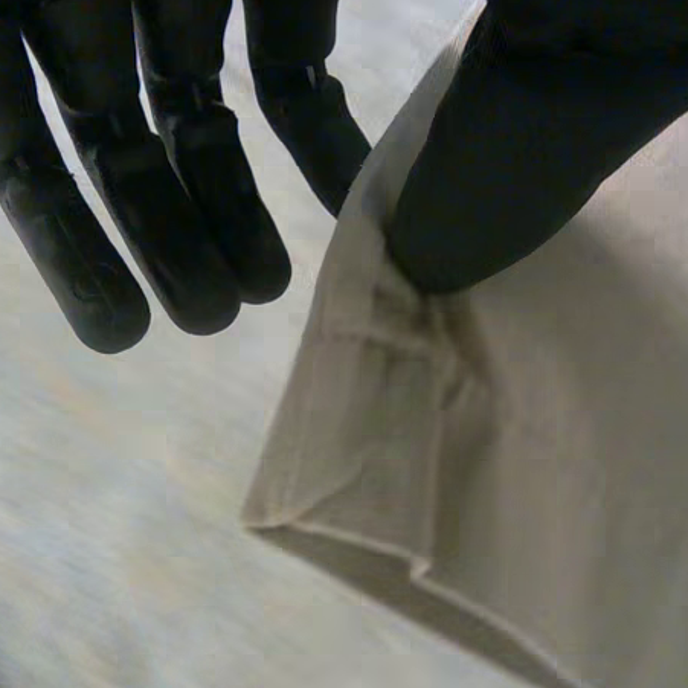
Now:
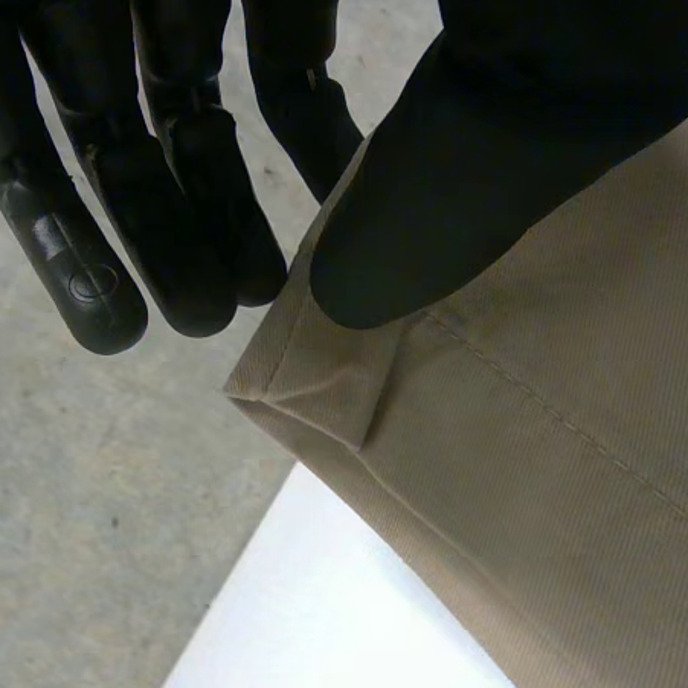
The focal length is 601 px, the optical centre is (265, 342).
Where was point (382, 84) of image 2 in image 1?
out of view
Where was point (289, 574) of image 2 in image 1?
out of view
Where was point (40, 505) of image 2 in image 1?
[472, 663]
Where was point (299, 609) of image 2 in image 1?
out of view
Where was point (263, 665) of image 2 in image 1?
out of view
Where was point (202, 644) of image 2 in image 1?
out of view
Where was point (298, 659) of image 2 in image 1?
out of view
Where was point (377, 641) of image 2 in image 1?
out of view
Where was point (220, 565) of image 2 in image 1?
out of view
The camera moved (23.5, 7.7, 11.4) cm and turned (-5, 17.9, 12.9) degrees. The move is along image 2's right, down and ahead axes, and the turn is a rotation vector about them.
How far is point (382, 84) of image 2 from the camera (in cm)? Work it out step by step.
In image 1: out of view, so can't triangulate
Depth by eye ≈ 53.8 cm
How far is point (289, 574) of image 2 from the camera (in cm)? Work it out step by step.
In image 1: out of view, so can't triangulate
Depth by eye ≈ 37.7 cm
